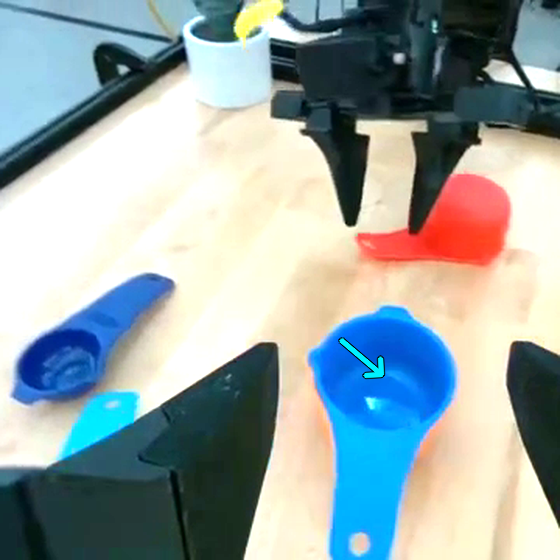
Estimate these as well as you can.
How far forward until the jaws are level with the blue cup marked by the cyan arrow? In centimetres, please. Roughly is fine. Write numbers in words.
twenty centimetres
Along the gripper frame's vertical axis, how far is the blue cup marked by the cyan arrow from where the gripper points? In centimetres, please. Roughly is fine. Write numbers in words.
eleven centimetres down
